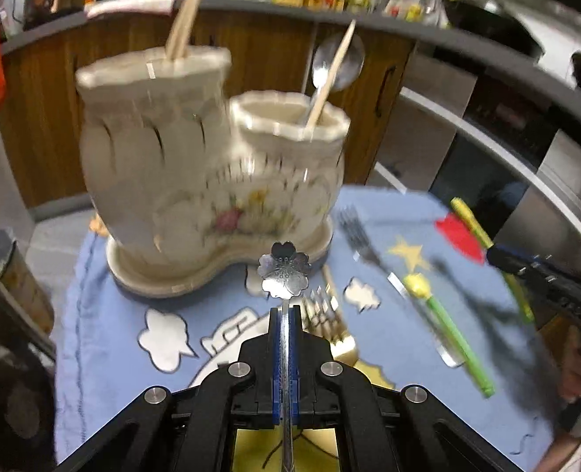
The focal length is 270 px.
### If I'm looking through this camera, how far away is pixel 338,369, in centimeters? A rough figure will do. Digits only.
8

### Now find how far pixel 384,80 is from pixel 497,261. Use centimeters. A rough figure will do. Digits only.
59

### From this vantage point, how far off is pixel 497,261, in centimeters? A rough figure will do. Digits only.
18

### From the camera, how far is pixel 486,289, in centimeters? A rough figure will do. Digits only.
25

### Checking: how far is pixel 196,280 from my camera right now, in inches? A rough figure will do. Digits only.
7

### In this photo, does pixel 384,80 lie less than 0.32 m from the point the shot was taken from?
no

